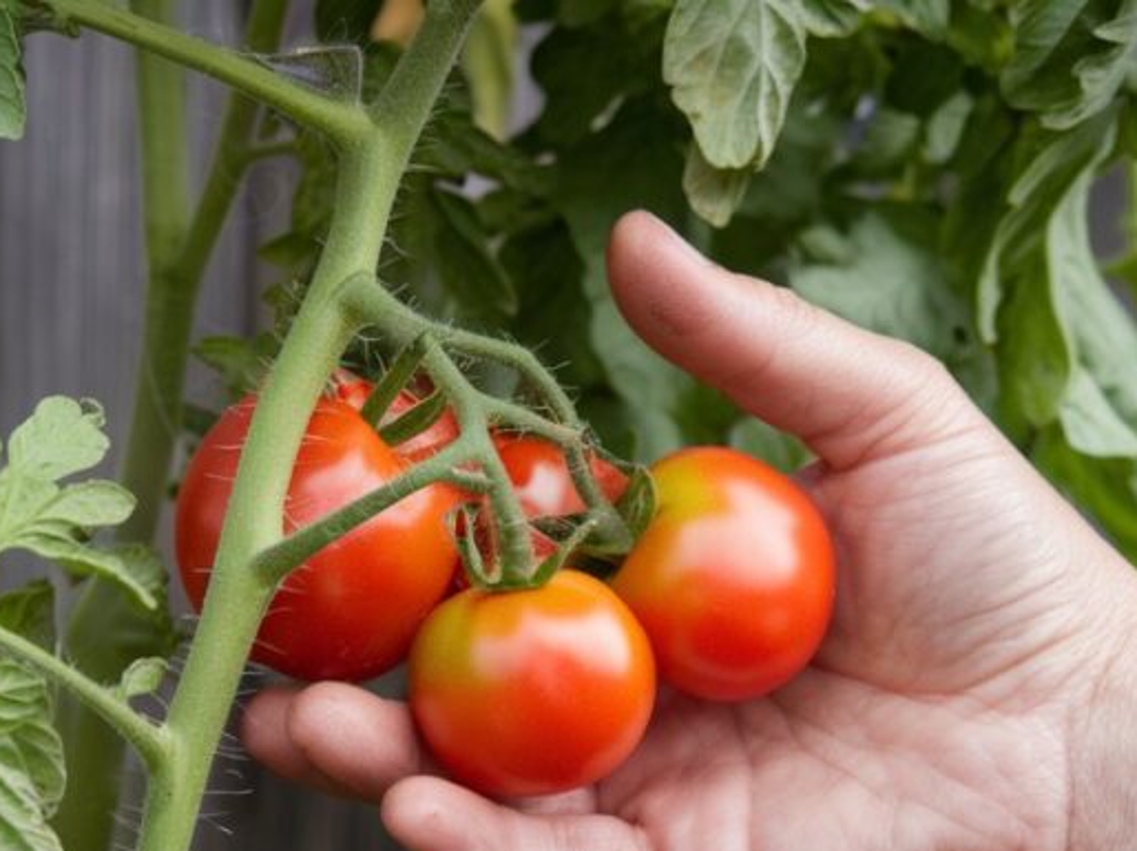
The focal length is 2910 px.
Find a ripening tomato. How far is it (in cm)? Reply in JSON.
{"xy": [348, 573], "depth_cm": 50.6}
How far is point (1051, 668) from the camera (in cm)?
59.8
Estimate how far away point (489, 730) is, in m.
0.52
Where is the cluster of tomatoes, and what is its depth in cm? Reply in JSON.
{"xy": [534, 639], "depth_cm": 50.7}
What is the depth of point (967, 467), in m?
0.57
